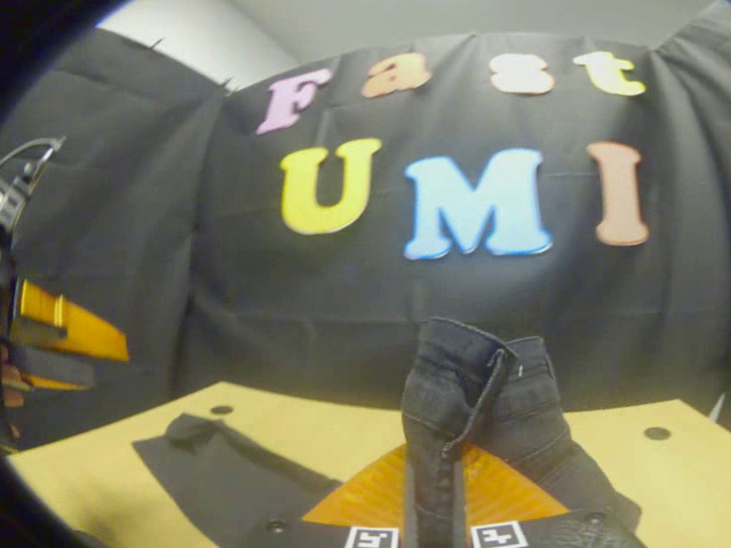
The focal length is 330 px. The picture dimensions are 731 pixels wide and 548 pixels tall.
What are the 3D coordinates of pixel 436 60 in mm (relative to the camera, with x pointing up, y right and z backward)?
(874, 194, -866)

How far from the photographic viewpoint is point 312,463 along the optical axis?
39.7 centimetres

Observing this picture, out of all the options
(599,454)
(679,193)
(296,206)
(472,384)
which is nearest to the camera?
(472,384)

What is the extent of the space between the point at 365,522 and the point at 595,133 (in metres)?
0.989

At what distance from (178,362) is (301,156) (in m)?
1.092

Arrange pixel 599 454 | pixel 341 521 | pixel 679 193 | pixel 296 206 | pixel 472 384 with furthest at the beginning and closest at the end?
pixel 296 206 > pixel 679 193 > pixel 599 454 > pixel 472 384 > pixel 341 521

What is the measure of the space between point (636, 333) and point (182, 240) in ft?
5.522

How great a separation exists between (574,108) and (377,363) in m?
1.014

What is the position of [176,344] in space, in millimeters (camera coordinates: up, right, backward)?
(-321, -867, -1197)

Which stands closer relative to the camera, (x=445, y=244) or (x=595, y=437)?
(x=595, y=437)

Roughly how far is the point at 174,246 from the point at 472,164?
4.007 ft

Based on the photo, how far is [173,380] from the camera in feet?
3.777

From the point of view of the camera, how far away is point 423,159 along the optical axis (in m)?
0.830

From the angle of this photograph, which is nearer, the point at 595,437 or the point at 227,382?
the point at 595,437

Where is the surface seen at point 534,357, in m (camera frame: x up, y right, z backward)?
(-0.045, 0.079, -0.129)

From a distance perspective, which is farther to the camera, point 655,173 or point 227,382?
point 227,382

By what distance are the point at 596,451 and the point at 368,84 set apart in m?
1.331

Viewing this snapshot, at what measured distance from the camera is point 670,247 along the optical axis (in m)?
0.526

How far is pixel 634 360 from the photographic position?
1.810 feet

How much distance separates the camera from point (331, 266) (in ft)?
2.997

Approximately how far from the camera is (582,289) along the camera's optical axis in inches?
24.49

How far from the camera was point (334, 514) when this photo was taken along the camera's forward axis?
0.065m

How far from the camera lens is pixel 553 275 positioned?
25.28 inches
